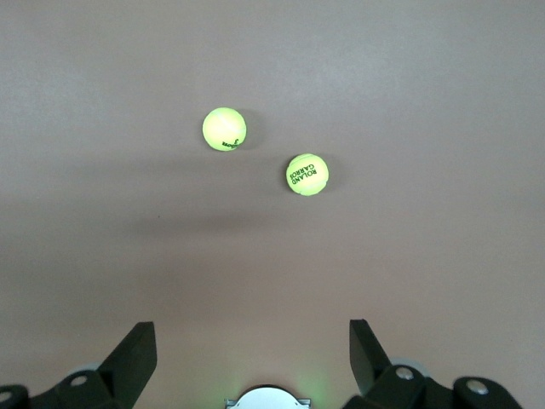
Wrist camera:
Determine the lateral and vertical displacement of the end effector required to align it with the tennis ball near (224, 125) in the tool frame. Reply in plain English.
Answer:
Go 6.1cm left and 14.1cm up.
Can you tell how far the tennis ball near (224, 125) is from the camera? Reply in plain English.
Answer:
It's roughly 49.6cm from the lens.
